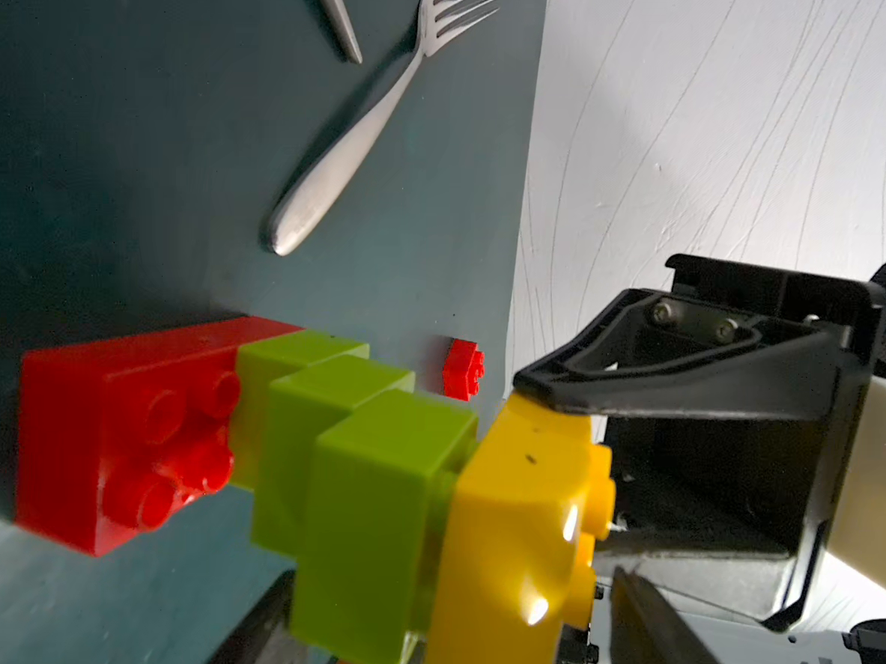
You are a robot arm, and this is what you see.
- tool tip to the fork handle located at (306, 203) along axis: 3.8 in
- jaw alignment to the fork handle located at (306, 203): 2.0 in to the left, then 1.8 in up
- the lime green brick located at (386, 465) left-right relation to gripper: left
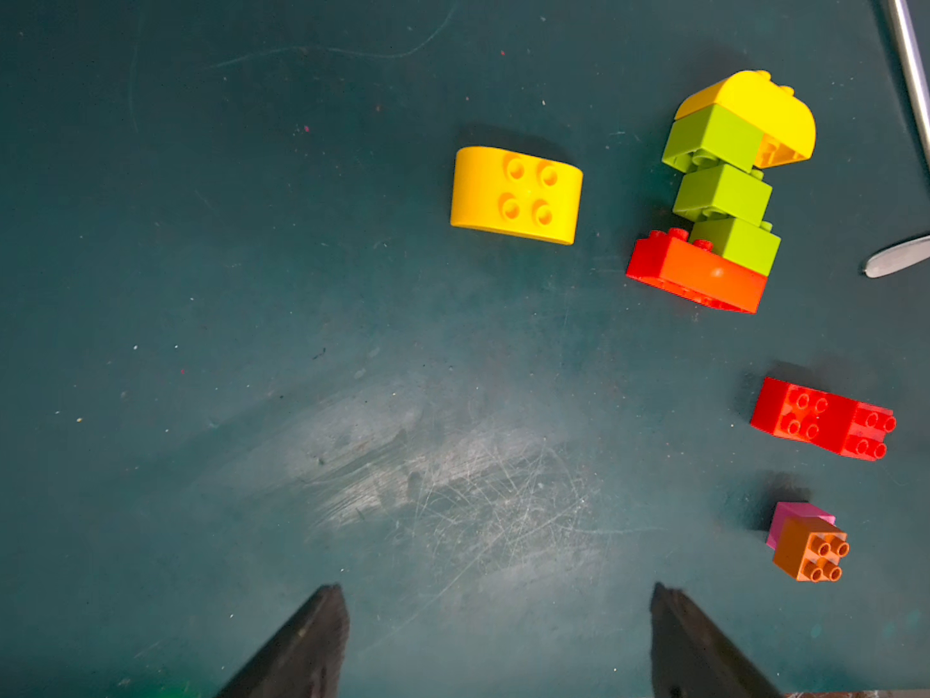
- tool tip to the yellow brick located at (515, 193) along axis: 5.7 in
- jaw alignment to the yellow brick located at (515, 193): 0.2 in to the right, then 2.6 in up
